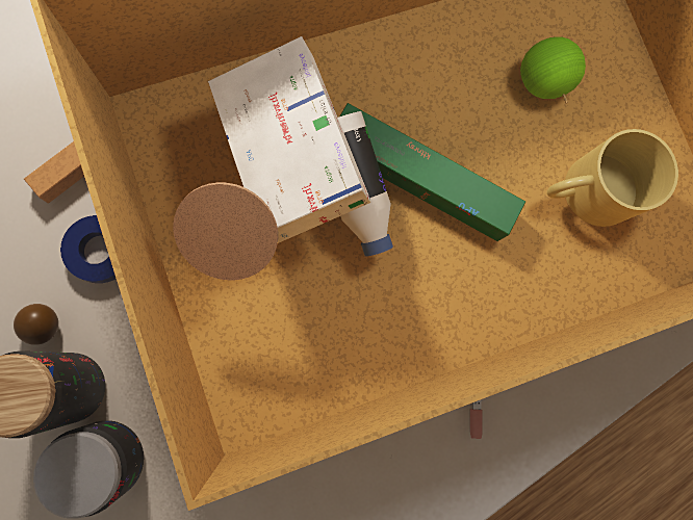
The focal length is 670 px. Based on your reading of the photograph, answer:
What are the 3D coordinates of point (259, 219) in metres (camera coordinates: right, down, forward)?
(-0.074, -0.034, 0.569)

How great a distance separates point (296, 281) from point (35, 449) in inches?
11.80

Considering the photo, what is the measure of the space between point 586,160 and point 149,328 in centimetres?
46.3

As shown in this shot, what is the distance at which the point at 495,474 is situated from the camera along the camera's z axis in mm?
685

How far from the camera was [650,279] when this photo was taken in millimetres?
726

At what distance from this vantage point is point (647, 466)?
4.563ft

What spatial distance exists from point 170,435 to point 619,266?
0.509 metres

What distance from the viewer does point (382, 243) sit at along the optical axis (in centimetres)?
65.5

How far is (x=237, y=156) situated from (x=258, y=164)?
0.074 ft

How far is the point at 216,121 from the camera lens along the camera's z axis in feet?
2.336

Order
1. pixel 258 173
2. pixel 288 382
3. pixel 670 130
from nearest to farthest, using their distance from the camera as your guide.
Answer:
pixel 258 173 < pixel 288 382 < pixel 670 130

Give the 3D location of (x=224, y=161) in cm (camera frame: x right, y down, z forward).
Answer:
(-12.9, -10.4, 70.6)

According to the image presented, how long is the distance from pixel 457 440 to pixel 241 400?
0.223 m

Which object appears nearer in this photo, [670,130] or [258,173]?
[258,173]

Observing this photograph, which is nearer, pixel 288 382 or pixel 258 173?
pixel 258 173

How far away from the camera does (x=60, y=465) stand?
56.3 centimetres

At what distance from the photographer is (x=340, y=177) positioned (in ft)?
1.877

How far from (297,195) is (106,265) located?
0.728 feet

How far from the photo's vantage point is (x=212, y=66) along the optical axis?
0.718m

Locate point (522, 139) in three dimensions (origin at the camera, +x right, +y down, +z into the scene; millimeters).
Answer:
(195, -133, 738)

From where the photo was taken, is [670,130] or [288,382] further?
[670,130]

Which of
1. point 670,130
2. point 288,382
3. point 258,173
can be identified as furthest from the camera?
point 670,130

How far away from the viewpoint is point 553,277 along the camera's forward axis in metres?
0.717
